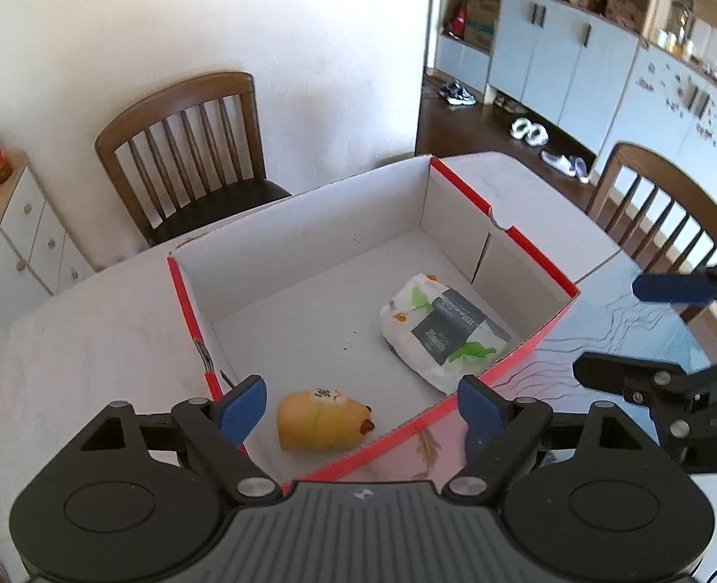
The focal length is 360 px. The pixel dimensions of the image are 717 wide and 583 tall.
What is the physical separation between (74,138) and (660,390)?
115.1 centimetres

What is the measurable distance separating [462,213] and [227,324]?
0.267 m

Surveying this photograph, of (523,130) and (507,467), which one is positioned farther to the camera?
(523,130)

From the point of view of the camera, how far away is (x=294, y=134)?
1.070 meters

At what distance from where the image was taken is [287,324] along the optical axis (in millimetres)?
360

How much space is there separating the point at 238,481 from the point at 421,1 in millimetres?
1270

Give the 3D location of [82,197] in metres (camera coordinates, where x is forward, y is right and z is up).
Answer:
(0.817, -0.823, 0.280)

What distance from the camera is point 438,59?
8.168ft

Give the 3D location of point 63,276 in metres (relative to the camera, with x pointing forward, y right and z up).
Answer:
(0.742, -0.808, 0.042)

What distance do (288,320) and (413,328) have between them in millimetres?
126

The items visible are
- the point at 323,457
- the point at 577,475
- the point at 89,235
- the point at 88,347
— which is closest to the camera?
the point at 577,475

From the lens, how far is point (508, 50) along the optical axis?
1.845 m

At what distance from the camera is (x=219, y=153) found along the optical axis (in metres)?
0.939

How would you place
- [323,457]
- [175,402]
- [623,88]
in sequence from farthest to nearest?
[623,88] > [175,402] > [323,457]

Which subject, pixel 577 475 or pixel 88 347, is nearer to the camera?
pixel 577 475

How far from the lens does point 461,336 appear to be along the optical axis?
30.4cm

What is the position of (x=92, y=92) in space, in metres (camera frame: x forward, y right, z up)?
(0.630, -0.684, 0.512)

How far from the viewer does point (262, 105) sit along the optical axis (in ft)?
3.080

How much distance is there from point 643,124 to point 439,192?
72.18 inches

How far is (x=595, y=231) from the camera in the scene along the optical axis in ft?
1.492

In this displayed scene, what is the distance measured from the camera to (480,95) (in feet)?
7.580

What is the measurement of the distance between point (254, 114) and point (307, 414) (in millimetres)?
885

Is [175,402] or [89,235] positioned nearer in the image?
[175,402]
